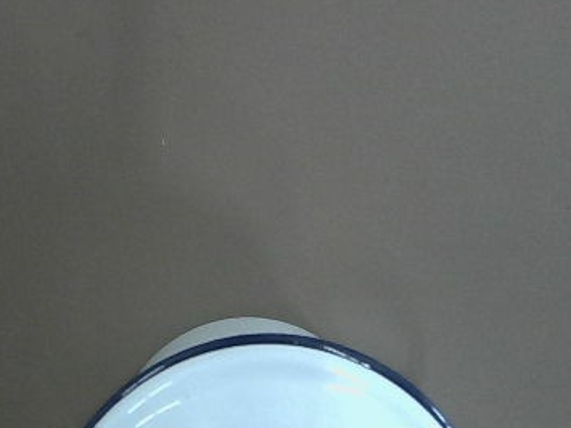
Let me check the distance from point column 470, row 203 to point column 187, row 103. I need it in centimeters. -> About 11.4 centimeters.
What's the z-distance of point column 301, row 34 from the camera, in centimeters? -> About 28.5 centimeters.
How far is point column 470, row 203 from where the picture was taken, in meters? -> About 0.292 meters.
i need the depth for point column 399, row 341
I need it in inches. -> About 11.3 inches.
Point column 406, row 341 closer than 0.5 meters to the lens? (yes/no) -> Yes.
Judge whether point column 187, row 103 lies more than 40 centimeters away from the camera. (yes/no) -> No.
